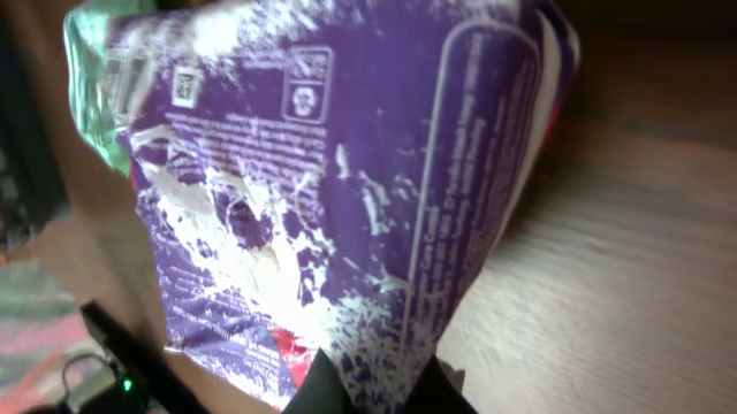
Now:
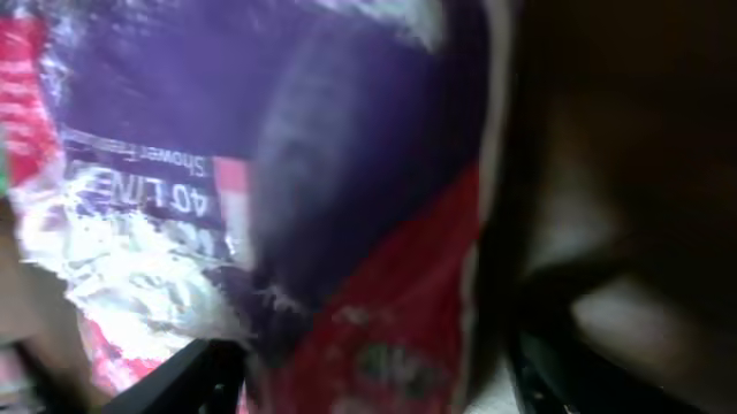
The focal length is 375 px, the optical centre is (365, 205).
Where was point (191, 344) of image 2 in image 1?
moved
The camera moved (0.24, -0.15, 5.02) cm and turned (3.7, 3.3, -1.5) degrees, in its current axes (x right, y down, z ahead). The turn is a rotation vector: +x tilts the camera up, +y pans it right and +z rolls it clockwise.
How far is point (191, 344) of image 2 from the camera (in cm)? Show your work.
Match in image 1: it moved, so can't triangulate
Estimated depth ≈ 7.7 cm
